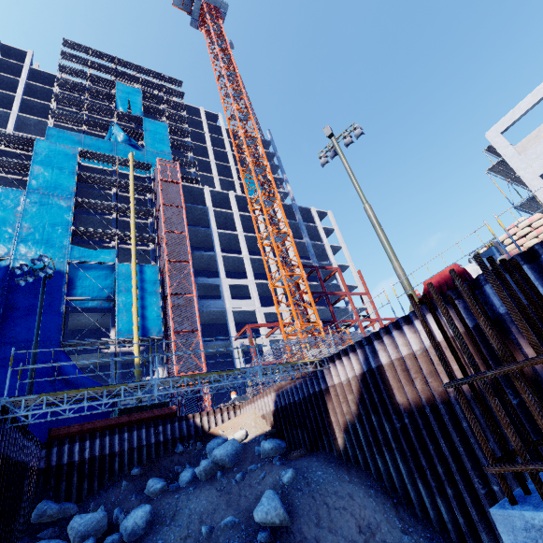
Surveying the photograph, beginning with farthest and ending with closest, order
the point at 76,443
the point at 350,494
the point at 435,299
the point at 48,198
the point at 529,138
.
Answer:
the point at 48,198 > the point at 529,138 > the point at 76,443 > the point at 350,494 > the point at 435,299

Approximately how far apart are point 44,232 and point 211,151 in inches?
1386

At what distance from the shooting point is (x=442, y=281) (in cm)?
1013

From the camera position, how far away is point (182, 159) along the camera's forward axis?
49.4m

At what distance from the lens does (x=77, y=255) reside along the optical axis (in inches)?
1135

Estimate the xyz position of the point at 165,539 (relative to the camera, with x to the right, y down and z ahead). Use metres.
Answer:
(-4.27, 10.87, 11.86)

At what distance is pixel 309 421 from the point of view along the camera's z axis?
15.0 meters

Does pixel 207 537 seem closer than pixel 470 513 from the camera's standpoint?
No

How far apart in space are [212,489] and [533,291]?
54.2ft

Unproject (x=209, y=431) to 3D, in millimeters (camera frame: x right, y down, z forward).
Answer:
(-4207, 10938, 20178)

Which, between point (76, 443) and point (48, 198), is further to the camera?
point (48, 198)

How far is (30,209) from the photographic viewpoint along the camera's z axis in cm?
2908

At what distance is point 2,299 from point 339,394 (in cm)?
2692

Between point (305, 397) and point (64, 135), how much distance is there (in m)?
46.2

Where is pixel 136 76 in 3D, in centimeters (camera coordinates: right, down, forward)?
(-2458, -3561, 5568)

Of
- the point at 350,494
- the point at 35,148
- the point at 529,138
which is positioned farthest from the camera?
the point at 35,148

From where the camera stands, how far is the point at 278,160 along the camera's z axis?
65.9 meters

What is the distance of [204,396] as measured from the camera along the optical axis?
86.1 feet

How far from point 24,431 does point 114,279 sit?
19719mm

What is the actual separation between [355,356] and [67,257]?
91.9 feet

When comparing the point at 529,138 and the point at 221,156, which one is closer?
the point at 529,138

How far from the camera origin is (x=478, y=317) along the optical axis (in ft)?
5.04

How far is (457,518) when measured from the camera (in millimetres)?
8851
